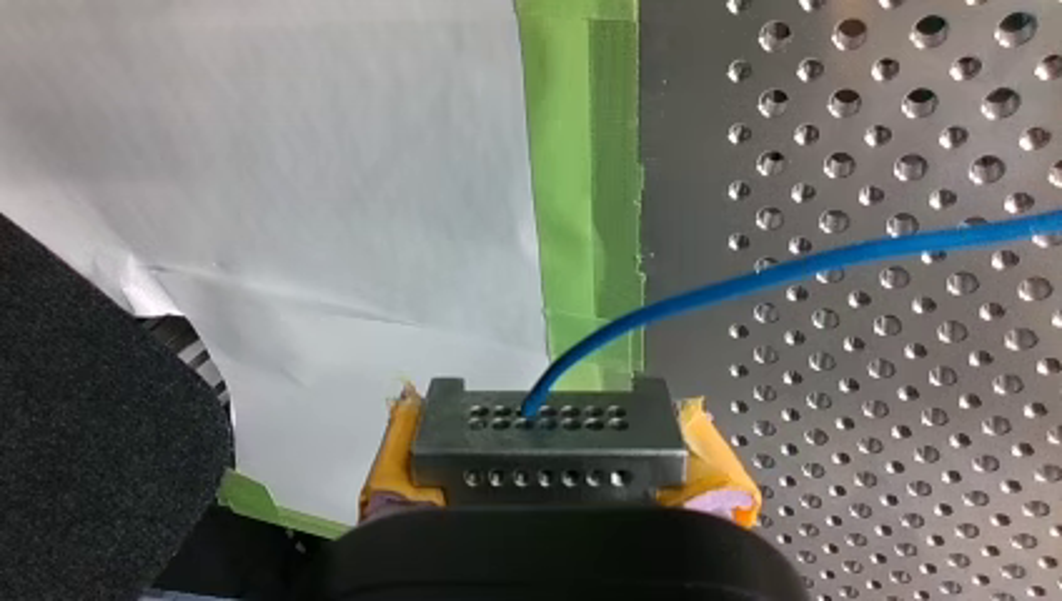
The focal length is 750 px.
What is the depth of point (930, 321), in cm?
25.7
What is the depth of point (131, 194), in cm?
41.6
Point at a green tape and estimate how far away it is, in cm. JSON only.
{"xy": [577, 31], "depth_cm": 24.2}
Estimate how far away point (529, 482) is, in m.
0.12
